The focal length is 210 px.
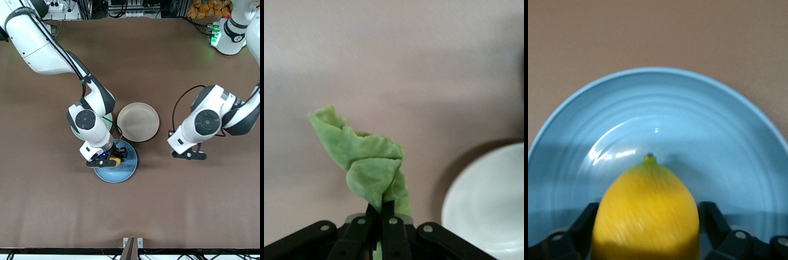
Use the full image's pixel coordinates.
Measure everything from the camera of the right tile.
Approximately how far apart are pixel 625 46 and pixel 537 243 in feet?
0.547

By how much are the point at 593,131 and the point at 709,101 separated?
0.090 meters

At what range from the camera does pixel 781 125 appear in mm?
140

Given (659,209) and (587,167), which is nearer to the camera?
(659,209)

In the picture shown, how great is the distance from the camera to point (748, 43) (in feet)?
0.486

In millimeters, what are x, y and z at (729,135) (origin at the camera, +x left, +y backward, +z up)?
(-48, -138, -4)

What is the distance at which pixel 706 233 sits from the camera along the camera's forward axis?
142 millimetres

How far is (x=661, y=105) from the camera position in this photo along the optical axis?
15.0 centimetres

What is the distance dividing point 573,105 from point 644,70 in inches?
2.33

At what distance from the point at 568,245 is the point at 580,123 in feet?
0.282

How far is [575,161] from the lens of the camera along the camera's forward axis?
0.550 feet

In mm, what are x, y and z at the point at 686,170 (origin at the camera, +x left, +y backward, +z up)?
(-20, -148, -29)

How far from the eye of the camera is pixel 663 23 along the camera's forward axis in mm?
165

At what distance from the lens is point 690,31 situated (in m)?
0.159

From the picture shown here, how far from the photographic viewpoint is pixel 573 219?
0.167 metres

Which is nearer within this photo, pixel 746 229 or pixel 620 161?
pixel 746 229

